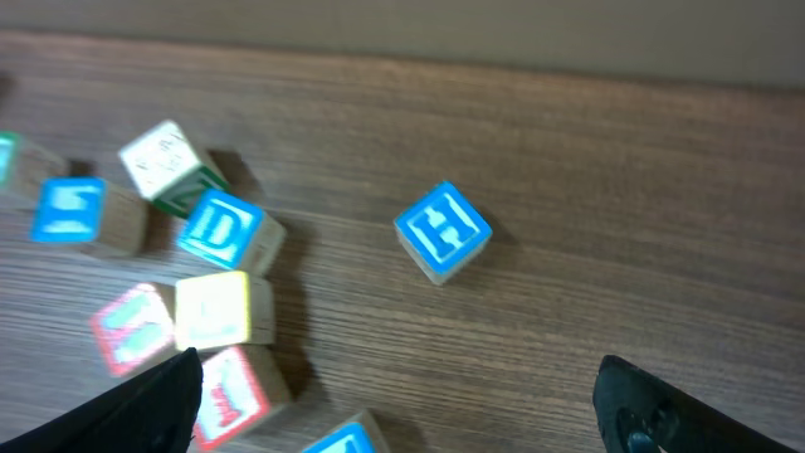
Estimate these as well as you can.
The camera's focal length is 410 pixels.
Input: Tell me how to nudge the arm so it's aiming right at the airplane cube located at x=174, y=171. Use cm. Leave out the unit. Count right and down as positive.
Output: -10.4, -1.6
Input: Check whether the end effector's approach axis comes within 0.8 centimeters of the blue-faced cube located at x=443, y=228.
Output: nope
Input: Does the hand's line of travel pass the cream picture cube located at x=224, y=301 at a distance of 4 centimeters or less?
Output: nope
Input: How far ahead, along the approach direction, is the blue-faced cube located at x=443, y=228 from the gripper fingers, in cm? Leave out the unit.
Output: 8.3
Input: How far is the airplane cube located at x=174, y=171 beyond where the jaws currently end, along the gripper axis, in cm? Leave out the unit.
Output: 10.7
Input: Estimate the camera's range to the cream picture cube located at x=224, y=301. Use cm. Leave out the unit.
Output: 16.7
